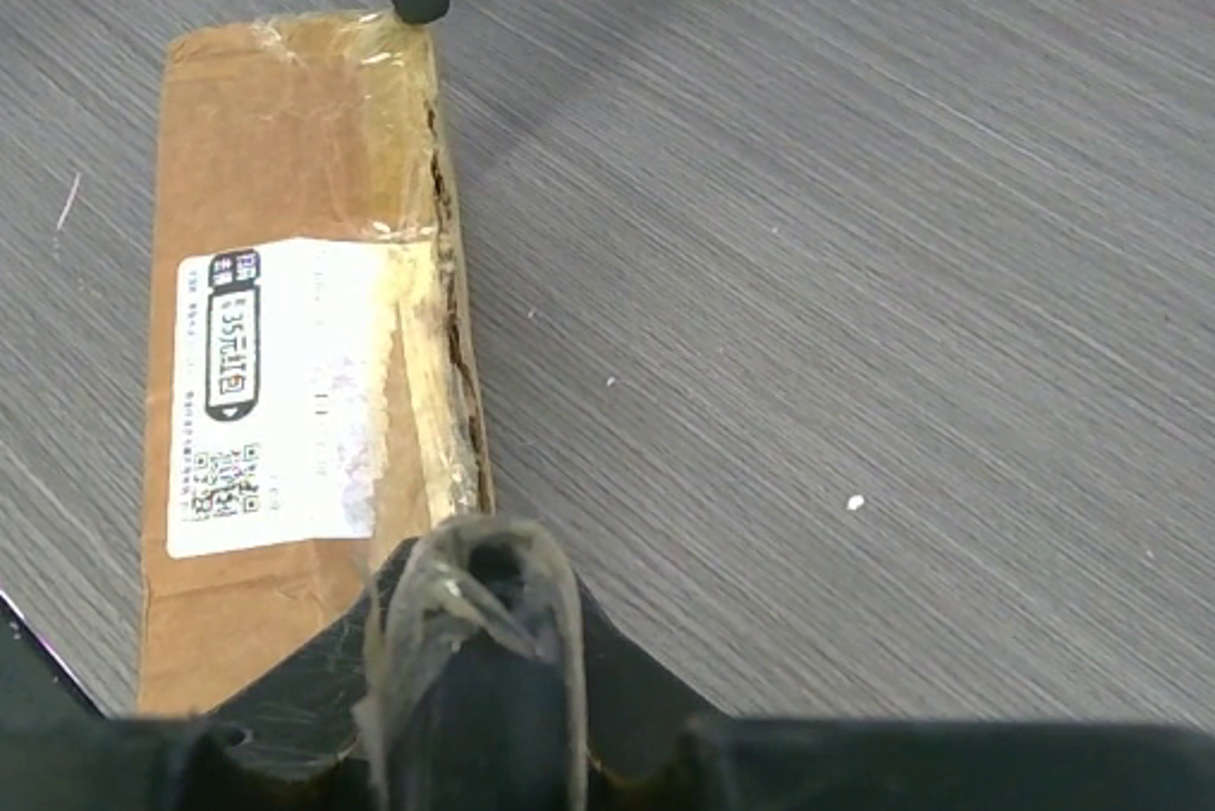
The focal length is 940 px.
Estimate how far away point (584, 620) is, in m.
0.114
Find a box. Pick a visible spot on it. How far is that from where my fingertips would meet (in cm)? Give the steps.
Where the fingertips would meet: pixel (481, 576), depth ≈ 14.9 cm
Box: pixel (312, 415), depth ≈ 20.6 cm
Ahead = object depth − fingertip depth = 20.6 − 14.9 = 5.7 cm
Right of the fingertips ≈ -3.8 cm
Down from the fingertips ≈ -2.9 cm
Total distance = √(ahead² + right² + down²) = √(5.7² + (-3.8)² + (-2.9)²) = 7.4 cm
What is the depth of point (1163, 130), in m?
0.315
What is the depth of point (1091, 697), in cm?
24.8
